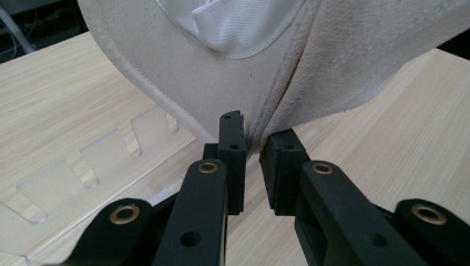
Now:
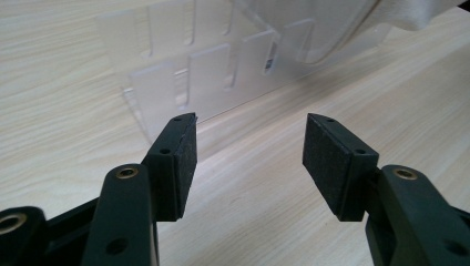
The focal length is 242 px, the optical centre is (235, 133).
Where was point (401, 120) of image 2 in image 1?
hidden
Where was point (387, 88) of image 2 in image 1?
hidden
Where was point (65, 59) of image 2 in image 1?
out of view
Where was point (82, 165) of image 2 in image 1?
out of view
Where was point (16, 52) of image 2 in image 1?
out of view
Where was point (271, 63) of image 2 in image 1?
hidden
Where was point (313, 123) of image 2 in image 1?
on the gripper
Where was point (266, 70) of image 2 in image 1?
hidden
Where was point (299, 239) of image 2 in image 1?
out of view
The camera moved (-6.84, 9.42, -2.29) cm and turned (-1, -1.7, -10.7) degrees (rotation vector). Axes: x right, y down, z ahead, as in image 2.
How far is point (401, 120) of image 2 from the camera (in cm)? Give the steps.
Same point in image 1: hidden, so can't triangulate
Depth by eye: about 22.4 cm
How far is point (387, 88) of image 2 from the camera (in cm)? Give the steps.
Same point in image 1: hidden, so can't triangulate
Depth by eye: about 25.0 cm
